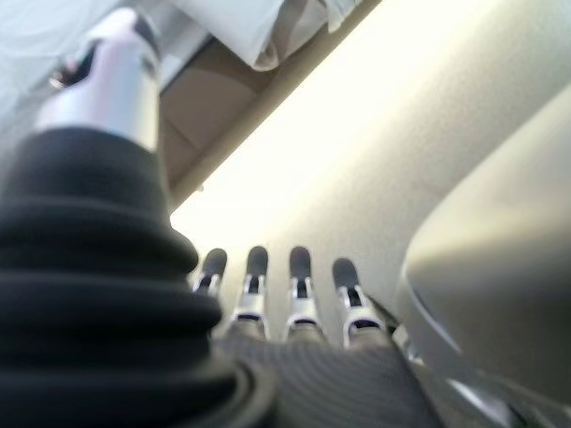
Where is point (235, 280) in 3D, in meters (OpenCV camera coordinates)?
(-0.116, 0.152, 0.677)

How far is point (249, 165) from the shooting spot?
71.5 cm

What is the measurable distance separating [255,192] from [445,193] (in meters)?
0.407

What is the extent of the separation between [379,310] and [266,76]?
521mm

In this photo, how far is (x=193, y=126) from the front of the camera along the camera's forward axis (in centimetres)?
57.5

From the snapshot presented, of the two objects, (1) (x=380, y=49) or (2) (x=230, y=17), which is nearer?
(2) (x=230, y=17)

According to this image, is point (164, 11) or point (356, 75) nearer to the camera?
point (164, 11)

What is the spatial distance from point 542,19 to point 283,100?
602 millimetres

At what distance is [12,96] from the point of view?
0.463 meters

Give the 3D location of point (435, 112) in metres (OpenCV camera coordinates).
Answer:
(0.335, -0.231, 0.684)

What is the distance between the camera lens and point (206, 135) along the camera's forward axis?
57.0 cm

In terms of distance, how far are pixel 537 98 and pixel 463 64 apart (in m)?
0.162

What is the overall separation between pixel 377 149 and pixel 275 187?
0.823ft

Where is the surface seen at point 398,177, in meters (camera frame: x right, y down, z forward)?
(0.248, -0.084, 0.665)

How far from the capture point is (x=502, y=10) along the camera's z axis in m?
0.707

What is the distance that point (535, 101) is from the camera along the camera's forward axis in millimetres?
643

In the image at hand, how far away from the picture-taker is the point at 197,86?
1.923 ft

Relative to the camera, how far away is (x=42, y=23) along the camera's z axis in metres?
0.486

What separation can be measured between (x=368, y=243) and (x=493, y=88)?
1.421 ft

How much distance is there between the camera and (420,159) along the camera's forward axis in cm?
66.5
